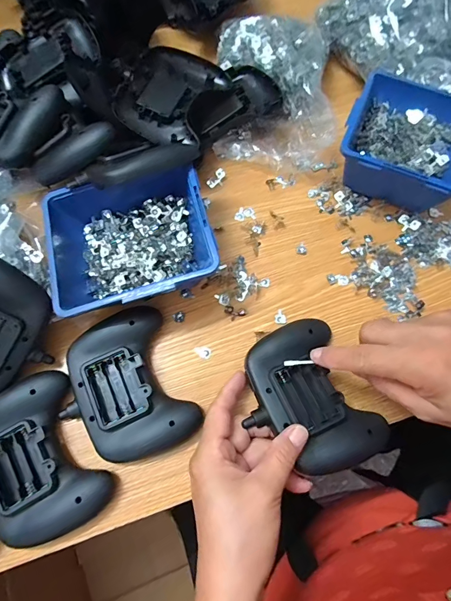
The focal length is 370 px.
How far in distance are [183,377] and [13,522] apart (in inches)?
6.42

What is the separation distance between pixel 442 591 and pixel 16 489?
29.0 centimetres

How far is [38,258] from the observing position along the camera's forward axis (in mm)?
326

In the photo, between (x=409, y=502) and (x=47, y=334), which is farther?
(x=409, y=502)

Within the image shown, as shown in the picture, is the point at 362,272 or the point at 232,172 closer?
the point at 362,272

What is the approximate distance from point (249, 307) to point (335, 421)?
0.407 feet

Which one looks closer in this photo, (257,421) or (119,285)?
(257,421)

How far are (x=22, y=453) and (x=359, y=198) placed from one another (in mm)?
391

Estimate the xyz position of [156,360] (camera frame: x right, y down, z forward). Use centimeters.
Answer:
(-6.2, 5.4, 32.8)

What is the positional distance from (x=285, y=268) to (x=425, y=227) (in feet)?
0.498

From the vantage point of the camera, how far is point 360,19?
386mm

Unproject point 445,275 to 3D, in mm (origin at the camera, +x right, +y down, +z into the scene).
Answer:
(216, -25, 360)

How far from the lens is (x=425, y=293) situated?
0.352m

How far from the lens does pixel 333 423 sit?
28.9 centimetres

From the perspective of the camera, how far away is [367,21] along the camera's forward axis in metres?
0.381

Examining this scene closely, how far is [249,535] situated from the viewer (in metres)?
0.226

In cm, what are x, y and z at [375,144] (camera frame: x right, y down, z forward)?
(15.9, -16.6, 38.9)

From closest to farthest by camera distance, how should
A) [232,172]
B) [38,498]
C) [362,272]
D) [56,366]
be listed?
1. [38,498]
2. [56,366]
3. [362,272]
4. [232,172]

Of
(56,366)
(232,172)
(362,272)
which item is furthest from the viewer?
(232,172)

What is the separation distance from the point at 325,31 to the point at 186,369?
16.30 inches

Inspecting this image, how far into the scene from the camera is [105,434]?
0.291 metres

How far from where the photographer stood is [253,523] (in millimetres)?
229

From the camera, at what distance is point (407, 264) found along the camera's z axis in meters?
0.360
